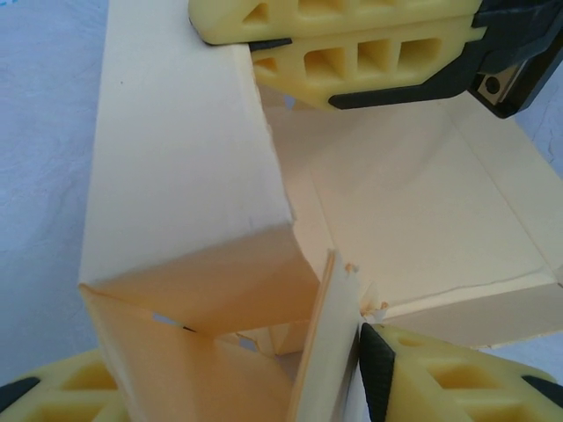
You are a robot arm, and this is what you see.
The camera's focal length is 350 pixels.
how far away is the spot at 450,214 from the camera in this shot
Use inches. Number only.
7.5
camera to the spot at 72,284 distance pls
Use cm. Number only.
15.9
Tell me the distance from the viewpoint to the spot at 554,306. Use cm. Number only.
15.8
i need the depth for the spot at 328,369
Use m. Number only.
0.069
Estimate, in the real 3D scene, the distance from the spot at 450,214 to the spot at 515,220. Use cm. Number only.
3.5
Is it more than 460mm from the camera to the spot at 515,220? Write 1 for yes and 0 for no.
0
